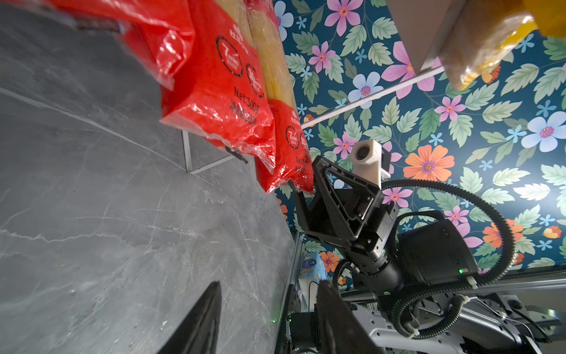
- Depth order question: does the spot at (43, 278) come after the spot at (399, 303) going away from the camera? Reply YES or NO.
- NO
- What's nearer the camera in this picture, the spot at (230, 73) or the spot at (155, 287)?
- The spot at (230, 73)
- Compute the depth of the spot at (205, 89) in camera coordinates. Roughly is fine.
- ~0.08 m
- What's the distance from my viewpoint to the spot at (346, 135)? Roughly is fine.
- ~0.60 m
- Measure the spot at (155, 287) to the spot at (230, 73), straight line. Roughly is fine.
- ~0.23 m
